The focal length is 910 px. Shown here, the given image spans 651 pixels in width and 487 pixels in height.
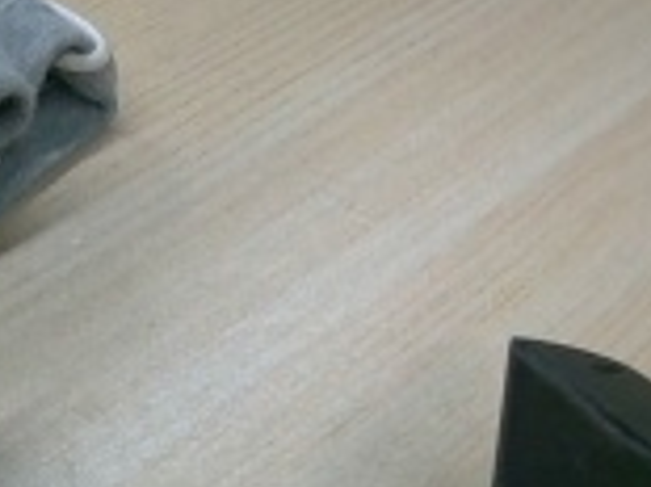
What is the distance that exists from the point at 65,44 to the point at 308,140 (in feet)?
0.132

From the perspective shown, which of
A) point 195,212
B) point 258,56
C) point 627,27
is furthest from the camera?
point 627,27

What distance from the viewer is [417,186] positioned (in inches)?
5.64

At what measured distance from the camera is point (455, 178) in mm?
145

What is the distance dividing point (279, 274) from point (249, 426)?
0.94 inches

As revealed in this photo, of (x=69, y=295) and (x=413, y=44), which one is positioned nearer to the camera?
(x=69, y=295)

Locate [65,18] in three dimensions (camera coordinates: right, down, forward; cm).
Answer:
(-3.6, -3.1, 12.7)

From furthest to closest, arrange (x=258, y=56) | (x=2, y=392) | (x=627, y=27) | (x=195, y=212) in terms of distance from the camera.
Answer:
(x=627, y=27), (x=258, y=56), (x=195, y=212), (x=2, y=392)

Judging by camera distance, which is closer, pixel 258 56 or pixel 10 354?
pixel 10 354

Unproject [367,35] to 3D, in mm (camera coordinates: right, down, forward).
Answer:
(6, -35, 161)

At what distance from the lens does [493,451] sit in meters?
0.119

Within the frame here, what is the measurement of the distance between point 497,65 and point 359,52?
0.91 inches

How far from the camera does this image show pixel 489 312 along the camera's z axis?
0.432 feet

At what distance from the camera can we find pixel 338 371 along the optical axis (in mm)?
121

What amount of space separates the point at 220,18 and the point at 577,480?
0.337 feet

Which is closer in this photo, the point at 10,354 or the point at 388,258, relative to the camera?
the point at 10,354

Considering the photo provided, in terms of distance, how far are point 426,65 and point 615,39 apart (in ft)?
0.115

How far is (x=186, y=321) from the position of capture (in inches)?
4.75

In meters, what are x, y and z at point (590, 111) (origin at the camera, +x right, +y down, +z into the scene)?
(0.041, -0.021, 0.160)

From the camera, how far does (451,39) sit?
164 mm

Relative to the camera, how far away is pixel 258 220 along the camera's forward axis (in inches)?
5.25

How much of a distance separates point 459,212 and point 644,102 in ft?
0.138

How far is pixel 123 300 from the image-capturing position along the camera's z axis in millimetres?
121
